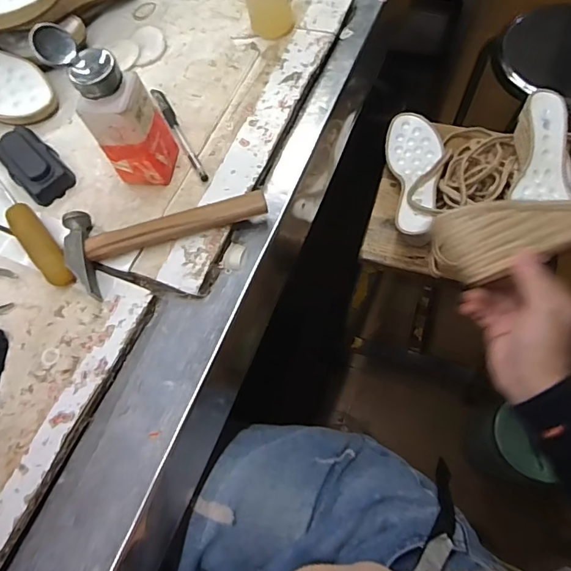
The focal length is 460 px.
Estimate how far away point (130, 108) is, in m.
0.414
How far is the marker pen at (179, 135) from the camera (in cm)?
50.9
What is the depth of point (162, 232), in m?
0.449
